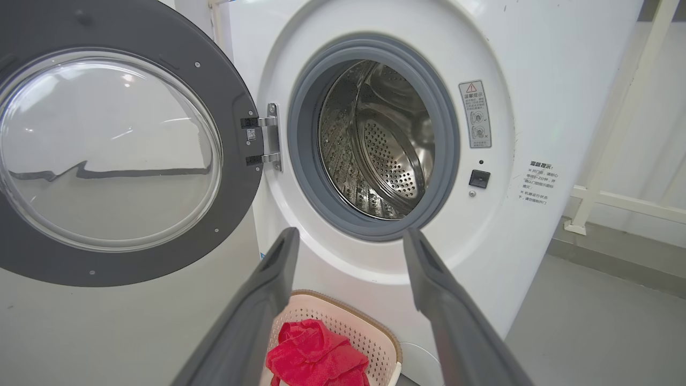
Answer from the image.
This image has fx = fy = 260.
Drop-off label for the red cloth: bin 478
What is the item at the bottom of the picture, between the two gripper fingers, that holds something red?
A plastic basket
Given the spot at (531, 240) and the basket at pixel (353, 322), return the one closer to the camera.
The spot at (531, 240), I think.
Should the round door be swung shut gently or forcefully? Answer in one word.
Gently
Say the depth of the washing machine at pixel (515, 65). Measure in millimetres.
Around 270 mm.
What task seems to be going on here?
The gripper seems to be loading or unloading laundry at a front-loading washing machine.
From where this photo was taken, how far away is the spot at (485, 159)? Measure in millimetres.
333 mm, roughly.
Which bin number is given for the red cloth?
The red cloth should go in bin 478.
